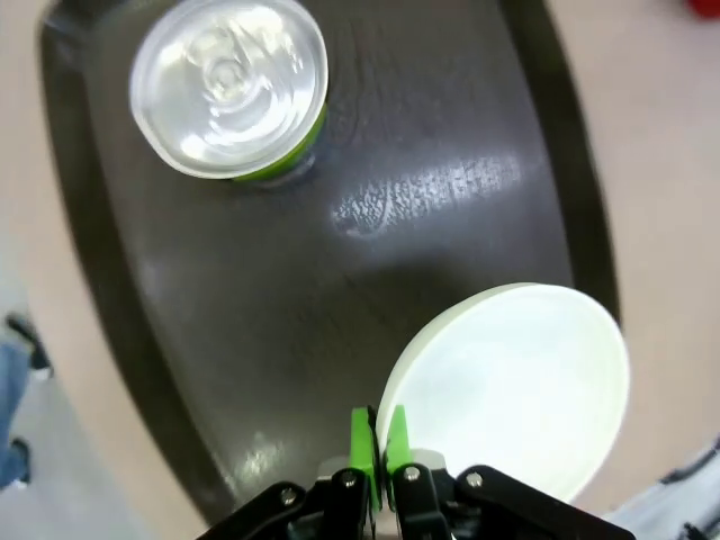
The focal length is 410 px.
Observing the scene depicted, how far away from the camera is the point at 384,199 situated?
217mm

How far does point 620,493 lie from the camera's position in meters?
0.31

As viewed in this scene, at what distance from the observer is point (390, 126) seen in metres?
0.21

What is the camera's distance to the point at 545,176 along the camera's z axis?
0.23 m

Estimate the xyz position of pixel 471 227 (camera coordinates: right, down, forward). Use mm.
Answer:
(69, -29, 227)

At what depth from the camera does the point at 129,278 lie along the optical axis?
7.98 inches

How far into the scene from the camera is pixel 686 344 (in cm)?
29.4

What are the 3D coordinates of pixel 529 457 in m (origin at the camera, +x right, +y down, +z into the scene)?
(0.075, 0.075, 0.150)

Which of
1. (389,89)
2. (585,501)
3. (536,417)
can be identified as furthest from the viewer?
(585,501)

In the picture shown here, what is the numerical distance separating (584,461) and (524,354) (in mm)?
59

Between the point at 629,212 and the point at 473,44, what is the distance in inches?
6.41

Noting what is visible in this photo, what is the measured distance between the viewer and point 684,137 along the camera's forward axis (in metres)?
0.24

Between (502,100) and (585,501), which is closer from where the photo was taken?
(502,100)

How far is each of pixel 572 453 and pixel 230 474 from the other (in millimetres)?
201

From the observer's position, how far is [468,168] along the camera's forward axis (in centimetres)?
21.8

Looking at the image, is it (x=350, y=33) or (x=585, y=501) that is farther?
(x=585, y=501)

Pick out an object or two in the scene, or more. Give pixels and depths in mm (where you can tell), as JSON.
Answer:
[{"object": "bowl", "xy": [512, 388], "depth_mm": 149}, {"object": "can", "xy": [231, 84]}]

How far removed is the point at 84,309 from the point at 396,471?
0.634 feet
